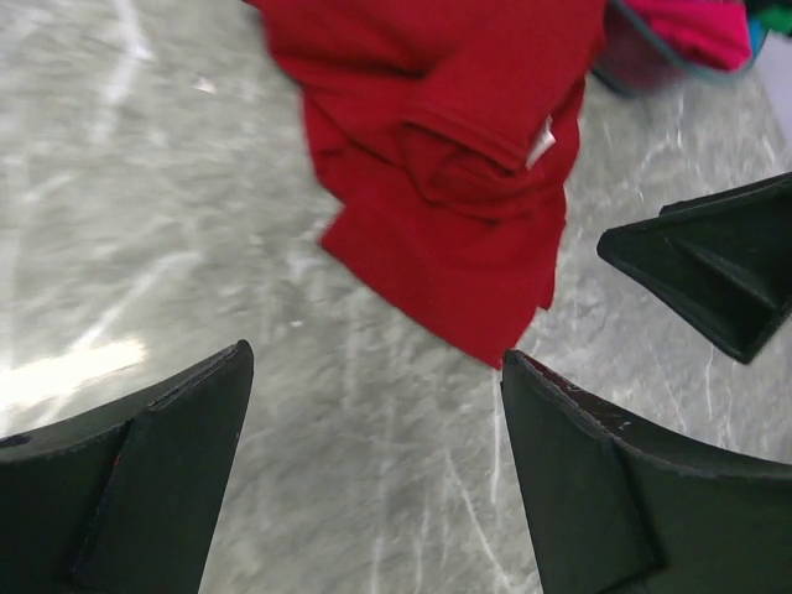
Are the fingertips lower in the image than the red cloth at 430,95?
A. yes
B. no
A
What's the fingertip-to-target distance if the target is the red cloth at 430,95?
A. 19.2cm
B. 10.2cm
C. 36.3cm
A
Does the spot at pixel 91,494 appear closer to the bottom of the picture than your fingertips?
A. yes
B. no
A
